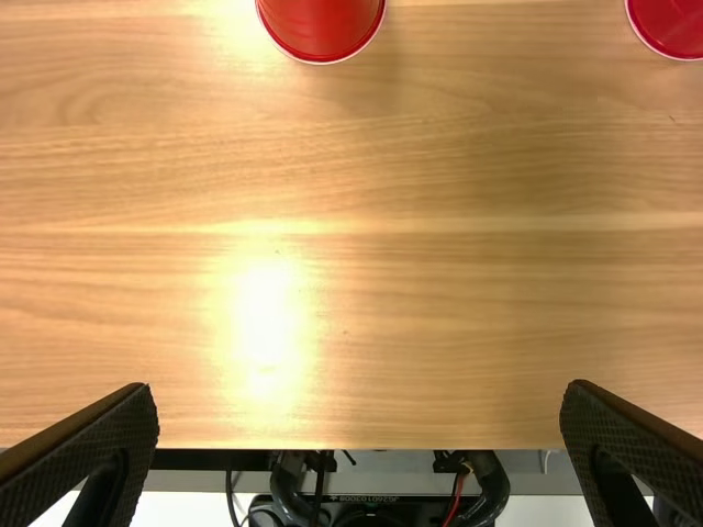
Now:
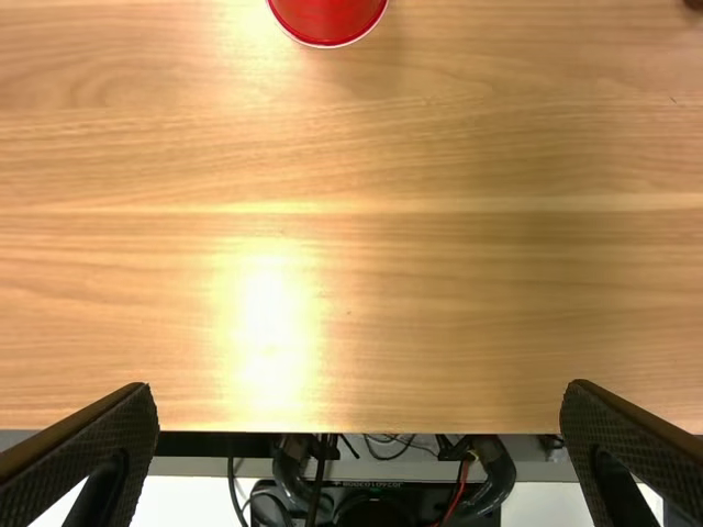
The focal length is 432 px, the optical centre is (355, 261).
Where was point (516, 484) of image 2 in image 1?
[511, 498]
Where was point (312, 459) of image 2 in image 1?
[310, 472]
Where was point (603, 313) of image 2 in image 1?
[598, 332]
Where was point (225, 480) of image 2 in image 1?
[223, 495]
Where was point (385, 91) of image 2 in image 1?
[380, 109]
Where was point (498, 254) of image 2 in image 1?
[494, 273]
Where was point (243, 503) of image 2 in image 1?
[241, 518]
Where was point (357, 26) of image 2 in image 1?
[352, 42]
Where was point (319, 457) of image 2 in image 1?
[318, 470]
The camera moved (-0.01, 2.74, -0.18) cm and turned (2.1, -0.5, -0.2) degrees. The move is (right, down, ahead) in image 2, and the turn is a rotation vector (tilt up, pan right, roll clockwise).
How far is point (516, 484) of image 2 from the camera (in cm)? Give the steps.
Match in image 1: (511, 498)
Lens distortion: small
Corrected for the turn = (511, 498) rotated by (-2.1, 0.5, 0.2) degrees = (518, 520)
Disparity in y = 520 - 484 = 36 px
Pixels from centre = 520 - 261 = 259 px
Depth = (focal length × move down - pixels from centre × move ahead) / disparity = (432 × 2.74 - 259 × (-0.18)) / 36 = (1183.68 - (-46.62)) / 36 = 1230.3 / 36 = 34.2 cm
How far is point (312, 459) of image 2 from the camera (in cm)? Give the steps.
Match in image 1: (310, 472)
Lens distortion: small
Corrected for the turn = (310, 472) rotated by (-2.1, 0.5, 0.2) degrees = (312, 492)
Disparity in y = 492 - 459 = 33 px
Pixels from centre = 492 - 261 = 231 px
Depth = (focal length × move down - pixels from centre × move ahead) / disparity = (432 × 2.74 - 231 × (-0.18)) / 33 = (1183.68 - (-41.58)) / 33 = 1225.26 / 33 = 37.1 cm
